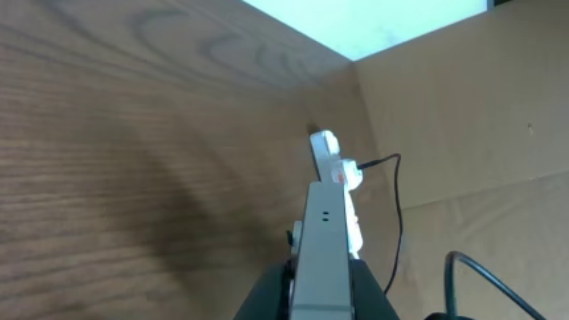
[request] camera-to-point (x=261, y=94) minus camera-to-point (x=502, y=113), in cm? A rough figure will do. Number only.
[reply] -35
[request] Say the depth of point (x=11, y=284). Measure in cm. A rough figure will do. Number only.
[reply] 27
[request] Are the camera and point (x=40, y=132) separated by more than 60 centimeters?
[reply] No.
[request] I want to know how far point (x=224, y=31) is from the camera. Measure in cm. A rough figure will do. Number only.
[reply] 57
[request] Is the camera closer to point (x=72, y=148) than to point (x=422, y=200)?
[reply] Yes.
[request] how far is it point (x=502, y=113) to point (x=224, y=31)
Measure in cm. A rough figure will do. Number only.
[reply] 72
